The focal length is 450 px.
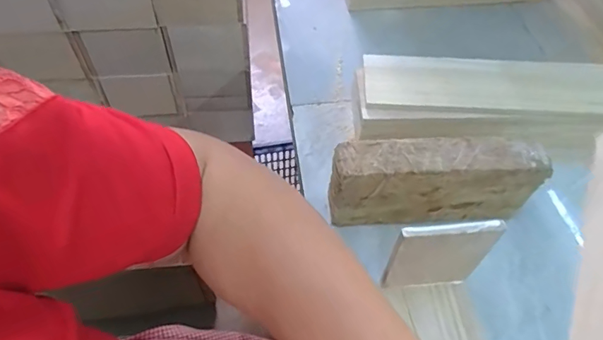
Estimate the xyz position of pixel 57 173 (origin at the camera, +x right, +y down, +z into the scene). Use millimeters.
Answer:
(-104, 2, 190)

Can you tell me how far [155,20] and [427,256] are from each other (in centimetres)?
50.8

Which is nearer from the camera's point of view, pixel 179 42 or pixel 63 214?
pixel 63 214

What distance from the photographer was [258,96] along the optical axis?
64.40 inches

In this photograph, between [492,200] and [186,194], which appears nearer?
[186,194]

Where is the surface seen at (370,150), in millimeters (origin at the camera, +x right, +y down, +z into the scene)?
(67, -19, 437)

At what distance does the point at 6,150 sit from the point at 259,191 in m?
0.127

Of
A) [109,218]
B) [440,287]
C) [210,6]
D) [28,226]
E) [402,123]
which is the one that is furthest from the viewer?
[210,6]

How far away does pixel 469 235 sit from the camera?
1.210 feet

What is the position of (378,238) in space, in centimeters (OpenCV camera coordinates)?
(8.5, 7.6, 49.3)

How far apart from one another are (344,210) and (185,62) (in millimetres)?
397

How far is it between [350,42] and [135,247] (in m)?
0.550

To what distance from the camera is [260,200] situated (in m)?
0.259

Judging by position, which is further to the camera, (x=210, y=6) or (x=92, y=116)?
(x=210, y=6)

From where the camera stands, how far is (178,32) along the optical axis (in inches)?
26.42

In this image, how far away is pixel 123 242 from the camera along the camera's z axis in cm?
22.3

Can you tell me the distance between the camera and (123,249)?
227 millimetres

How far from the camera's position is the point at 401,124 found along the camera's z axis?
1.764ft

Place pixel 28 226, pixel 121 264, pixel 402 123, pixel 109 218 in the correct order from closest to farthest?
1. pixel 28 226
2. pixel 109 218
3. pixel 121 264
4. pixel 402 123

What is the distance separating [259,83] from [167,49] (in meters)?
0.992

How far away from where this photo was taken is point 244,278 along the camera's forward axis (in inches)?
9.68

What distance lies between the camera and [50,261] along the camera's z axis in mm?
197

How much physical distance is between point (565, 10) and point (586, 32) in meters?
0.049
